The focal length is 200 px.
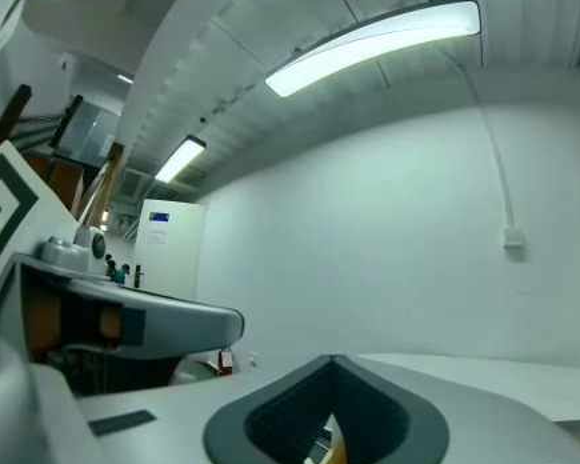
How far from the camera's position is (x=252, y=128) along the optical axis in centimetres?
207.8

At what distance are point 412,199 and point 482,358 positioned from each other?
87.5 cm

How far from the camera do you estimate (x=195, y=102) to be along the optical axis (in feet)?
5.662

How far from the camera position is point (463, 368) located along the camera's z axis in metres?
0.485

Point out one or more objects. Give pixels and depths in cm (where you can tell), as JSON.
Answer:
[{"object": "long ceiling light", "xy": [372, 43]}, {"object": "small box", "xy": [516, 243], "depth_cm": 52.0}, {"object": "drawer", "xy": [328, 460]}, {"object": "white table", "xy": [514, 387]}]

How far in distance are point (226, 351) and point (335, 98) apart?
238.4 cm

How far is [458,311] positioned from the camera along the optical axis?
2.160ft

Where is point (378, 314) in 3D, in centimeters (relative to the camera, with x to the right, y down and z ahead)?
(45.5, 43.2, 93.0)

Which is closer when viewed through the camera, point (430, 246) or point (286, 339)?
point (430, 246)

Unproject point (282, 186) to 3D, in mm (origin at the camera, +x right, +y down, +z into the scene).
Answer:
(-73, -392, 1744)

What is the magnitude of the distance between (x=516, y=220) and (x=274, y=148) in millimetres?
1991

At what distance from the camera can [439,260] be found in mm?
781

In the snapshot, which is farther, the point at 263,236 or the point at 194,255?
the point at 194,255

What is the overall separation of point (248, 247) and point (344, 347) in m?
1.227

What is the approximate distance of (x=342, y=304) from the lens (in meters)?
1.094

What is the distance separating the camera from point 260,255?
5.682 feet

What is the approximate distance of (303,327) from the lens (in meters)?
1.253
